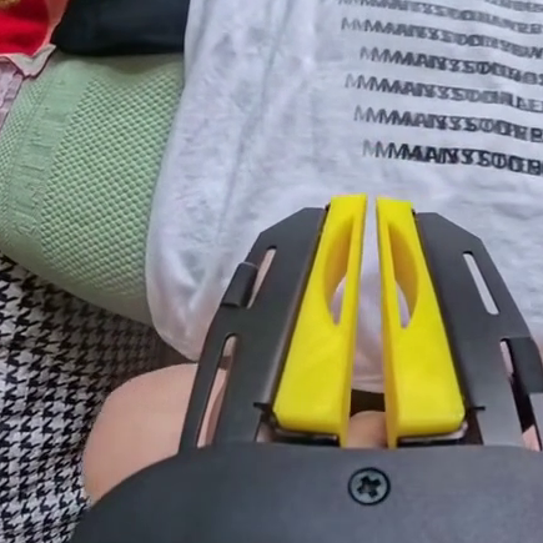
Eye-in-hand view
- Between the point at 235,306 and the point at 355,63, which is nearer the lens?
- The point at 235,306 is nearer.
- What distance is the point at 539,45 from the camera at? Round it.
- Depth: 19 cm.
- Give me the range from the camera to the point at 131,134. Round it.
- I'd say 31 cm.
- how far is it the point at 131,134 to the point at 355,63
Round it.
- That's roughly 21 cm.
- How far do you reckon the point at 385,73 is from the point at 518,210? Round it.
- 15 cm
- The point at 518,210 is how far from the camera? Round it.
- I'd estimate 20 cm.
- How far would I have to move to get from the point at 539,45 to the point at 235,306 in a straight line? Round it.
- Estimated: 31 cm.
